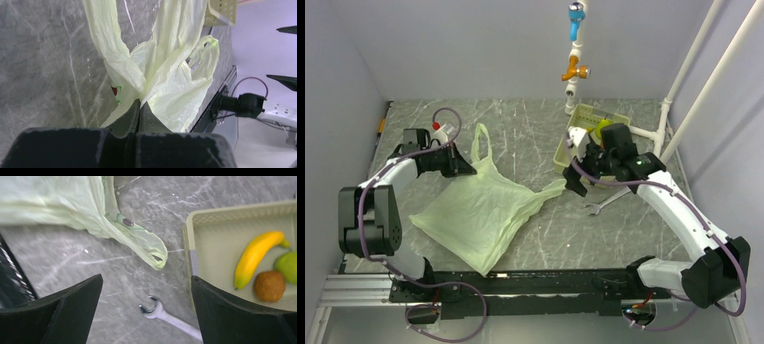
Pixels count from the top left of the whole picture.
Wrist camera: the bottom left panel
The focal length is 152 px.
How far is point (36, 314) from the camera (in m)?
0.066
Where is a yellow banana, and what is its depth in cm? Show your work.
Location: (257, 257)
Edges: (234, 275), (282, 233)
Apparent size = √((282 − 234)² + (275 − 233)²) = 64 px
True size ≈ 13.4 cm
Depth = focal length × true size / apparent size = 152 × 13.4 / 64 = 31.8 cm
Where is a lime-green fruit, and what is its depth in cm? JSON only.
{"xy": [288, 266], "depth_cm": 31.0}
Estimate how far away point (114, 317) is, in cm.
33.1
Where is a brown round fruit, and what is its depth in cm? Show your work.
Location: (269, 286)
Edges: (269, 270), (269, 302)
Apparent size = 302 − 270 = 32 px
True size ≈ 6.6 cm
Depth = focal length × true size / apparent size = 152 × 6.6 / 32 = 31.3 cm
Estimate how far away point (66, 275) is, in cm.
32.3
